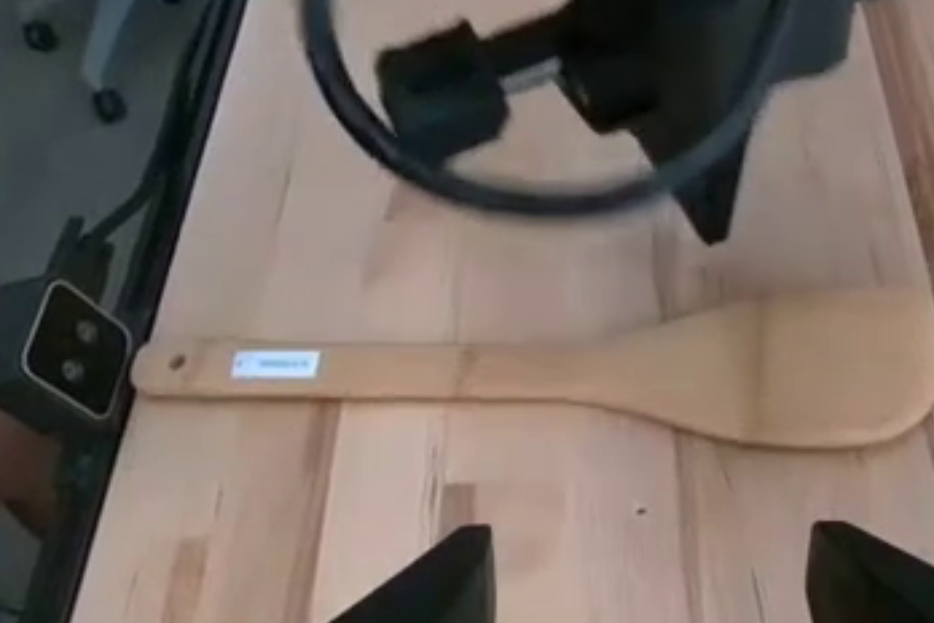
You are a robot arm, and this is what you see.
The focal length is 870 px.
The gap from the gripper tips to the wooden spatula at pixel (594, 369) is around 8 inches.
